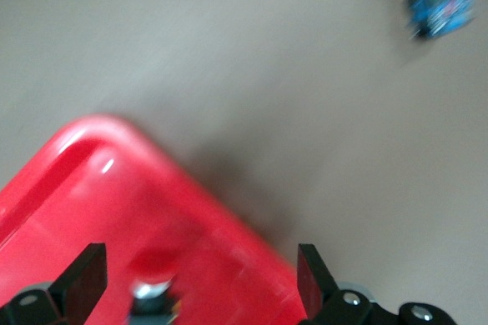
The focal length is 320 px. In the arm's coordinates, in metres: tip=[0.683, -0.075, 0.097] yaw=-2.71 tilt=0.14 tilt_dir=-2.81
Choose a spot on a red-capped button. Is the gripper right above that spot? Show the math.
Red-capped button: pixel (153, 279)
Spot straight below the gripper: (195, 202)
Offset right in the picture ≈ -0.033 m
Offset up in the picture ≈ -0.058 m
Picture right, in the arm's axes = (cos(yaw), sin(yaw)) = (cos(-2.71), sin(-2.71)) = (-0.908, -0.418)
Picture up, in the arm's axes = (-sin(yaw), cos(yaw)) = (0.418, -0.908)
Move = offset right * picture right + offset up * picture up = -0.033 * (-0.908, -0.418) + (-0.058) * (0.418, -0.908) = (0.006, 0.066) m
Goal = tip + move = (0.683, -0.075) + (0.006, 0.066) = (0.689, -0.009) m
Distance to move = sqrt(0.006^2 + 0.066^2) = 0.066 m
Lined up (within 0.02 m)? 0.066 >= 0.02, so no
